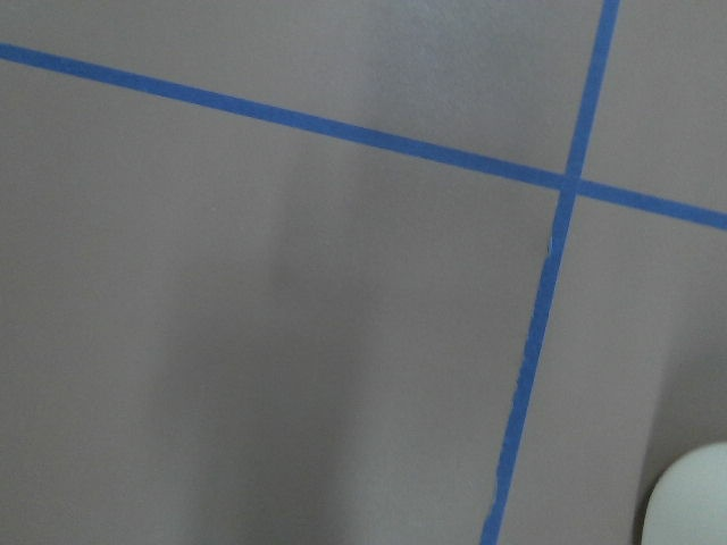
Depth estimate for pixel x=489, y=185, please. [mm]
323 millimetres
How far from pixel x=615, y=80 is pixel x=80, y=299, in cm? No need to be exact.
36 centimetres
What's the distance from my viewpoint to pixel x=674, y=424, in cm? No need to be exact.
32 centimetres
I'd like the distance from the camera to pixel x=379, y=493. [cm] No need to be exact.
32 centimetres
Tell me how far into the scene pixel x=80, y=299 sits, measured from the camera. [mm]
323 millimetres
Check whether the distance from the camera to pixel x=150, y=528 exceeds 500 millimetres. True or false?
false
